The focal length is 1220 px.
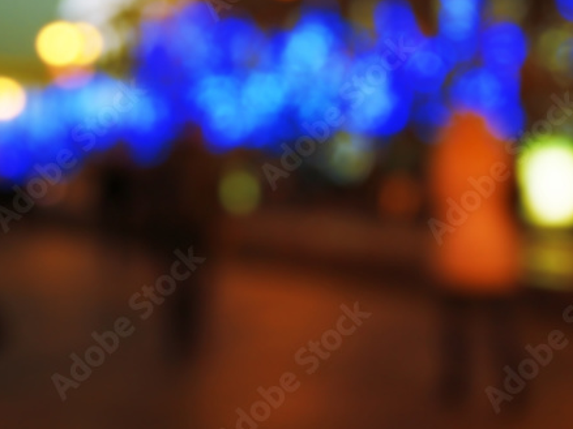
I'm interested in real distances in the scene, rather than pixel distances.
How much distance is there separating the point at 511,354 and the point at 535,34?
895 inches

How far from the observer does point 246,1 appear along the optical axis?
169 ft

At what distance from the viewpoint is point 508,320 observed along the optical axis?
853 centimetres

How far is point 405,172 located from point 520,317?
23.2 metres

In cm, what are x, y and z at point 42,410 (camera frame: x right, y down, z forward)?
(-165, 132, 823)

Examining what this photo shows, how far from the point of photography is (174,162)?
1094 cm

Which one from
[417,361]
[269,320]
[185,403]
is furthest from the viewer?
[269,320]

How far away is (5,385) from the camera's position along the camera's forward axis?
30.1 ft

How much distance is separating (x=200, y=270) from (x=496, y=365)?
3154mm

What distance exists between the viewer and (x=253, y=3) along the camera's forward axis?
5091 cm

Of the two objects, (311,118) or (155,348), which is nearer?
(155,348)

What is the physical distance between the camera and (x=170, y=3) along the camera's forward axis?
1658 inches

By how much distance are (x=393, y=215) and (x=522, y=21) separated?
6.04 m

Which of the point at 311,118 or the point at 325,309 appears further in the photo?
the point at 311,118

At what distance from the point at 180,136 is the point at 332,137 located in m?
28.5

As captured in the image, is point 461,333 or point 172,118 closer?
point 461,333

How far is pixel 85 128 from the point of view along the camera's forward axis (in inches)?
1964

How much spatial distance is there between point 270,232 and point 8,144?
154ft

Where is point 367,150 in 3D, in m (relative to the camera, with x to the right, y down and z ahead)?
(2.58, -2.06, 39.49)

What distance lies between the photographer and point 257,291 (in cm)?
1623

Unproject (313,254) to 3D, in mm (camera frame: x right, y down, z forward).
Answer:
(433, 648, 19842)

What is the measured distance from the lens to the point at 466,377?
8638 mm

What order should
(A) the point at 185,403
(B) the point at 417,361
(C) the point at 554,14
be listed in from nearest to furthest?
(A) the point at 185,403
(B) the point at 417,361
(C) the point at 554,14
